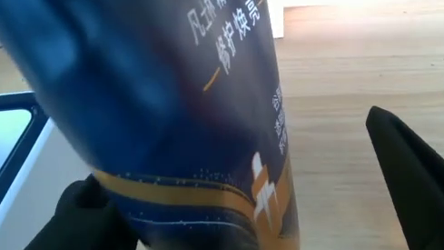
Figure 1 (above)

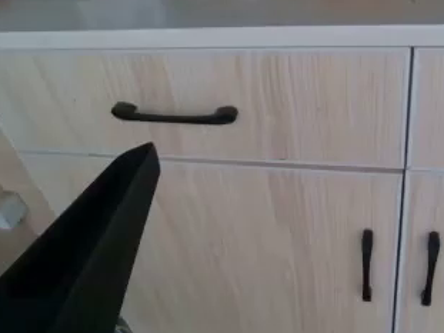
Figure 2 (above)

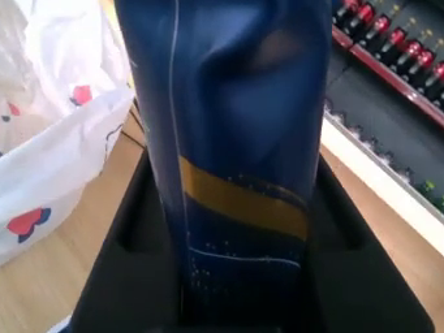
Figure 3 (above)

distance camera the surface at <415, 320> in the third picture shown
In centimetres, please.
6.9 centimetres

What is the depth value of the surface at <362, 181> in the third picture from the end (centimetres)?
17.3 centimetres

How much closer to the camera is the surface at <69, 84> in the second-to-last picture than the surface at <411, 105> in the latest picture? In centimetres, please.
126.6 centimetres

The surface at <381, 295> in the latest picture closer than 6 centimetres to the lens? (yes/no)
no

